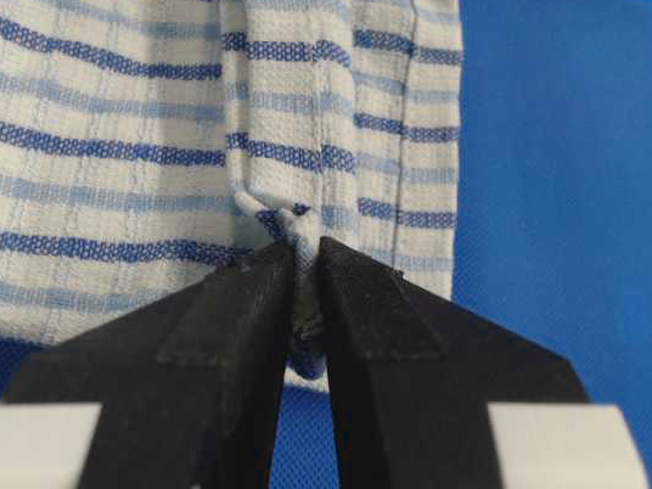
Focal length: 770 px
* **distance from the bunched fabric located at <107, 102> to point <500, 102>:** 129 mm
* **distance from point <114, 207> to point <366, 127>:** 71 mm
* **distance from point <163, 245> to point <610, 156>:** 158 mm
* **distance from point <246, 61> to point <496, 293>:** 107 mm
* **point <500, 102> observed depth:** 256 mm
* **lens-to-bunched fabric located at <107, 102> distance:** 195 mm
